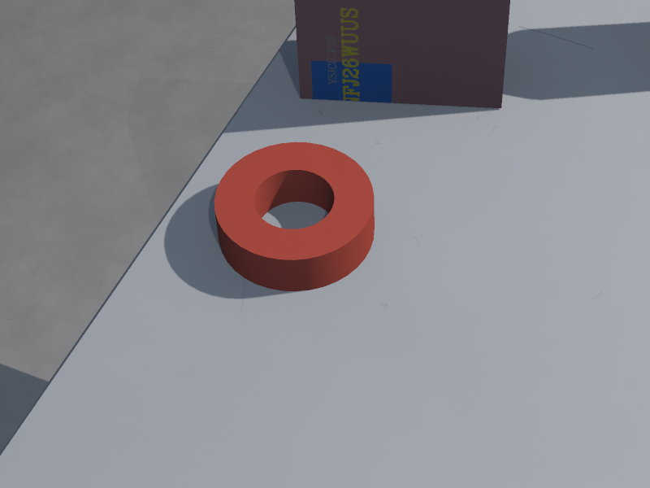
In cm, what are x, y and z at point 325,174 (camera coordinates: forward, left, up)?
(58.2, 0.0, 2.8)

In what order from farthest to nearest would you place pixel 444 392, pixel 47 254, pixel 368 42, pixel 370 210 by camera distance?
pixel 47 254 > pixel 368 42 > pixel 370 210 > pixel 444 392

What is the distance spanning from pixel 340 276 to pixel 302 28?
0.365 ft

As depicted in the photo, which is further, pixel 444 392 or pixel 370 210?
pixel 370 210

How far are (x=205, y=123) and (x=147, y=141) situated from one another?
0.082 m

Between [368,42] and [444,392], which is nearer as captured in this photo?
[444,392]

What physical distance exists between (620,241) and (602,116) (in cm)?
7.1

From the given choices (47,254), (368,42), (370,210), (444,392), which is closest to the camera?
(444,392)

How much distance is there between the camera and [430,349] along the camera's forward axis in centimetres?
54.7

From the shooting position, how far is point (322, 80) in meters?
0.628

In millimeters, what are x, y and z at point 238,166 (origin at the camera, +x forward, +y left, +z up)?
(587, 35, 31)

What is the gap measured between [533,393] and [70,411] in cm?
17.1

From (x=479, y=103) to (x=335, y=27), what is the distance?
0.241 feet

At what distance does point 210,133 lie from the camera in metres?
1.908

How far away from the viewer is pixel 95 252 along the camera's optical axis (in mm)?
1779

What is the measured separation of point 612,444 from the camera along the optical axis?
0.517 meters

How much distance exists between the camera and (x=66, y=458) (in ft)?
1.708

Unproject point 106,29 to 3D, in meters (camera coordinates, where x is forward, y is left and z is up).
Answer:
(2.052, 0.310, 0.304)

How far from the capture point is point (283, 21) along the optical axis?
2.051 m

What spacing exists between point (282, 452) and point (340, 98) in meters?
0.182

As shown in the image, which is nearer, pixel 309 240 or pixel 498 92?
pixel 309 240

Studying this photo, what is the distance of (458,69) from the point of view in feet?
2.020

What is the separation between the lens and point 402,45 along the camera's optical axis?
0.609 meters
